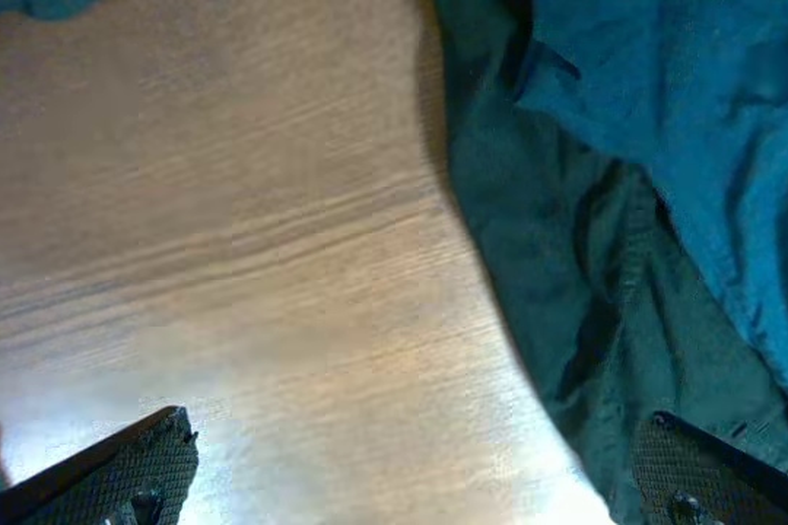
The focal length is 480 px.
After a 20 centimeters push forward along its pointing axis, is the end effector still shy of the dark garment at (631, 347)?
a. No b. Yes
a
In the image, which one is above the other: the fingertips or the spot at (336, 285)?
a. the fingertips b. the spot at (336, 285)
b
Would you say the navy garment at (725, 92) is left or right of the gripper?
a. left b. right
b
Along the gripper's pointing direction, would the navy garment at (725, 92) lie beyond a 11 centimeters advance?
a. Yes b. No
a
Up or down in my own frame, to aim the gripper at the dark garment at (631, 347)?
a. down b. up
a
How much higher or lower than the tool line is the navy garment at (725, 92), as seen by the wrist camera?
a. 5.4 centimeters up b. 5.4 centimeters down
a
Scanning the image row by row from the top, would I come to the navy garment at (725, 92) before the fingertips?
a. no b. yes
b
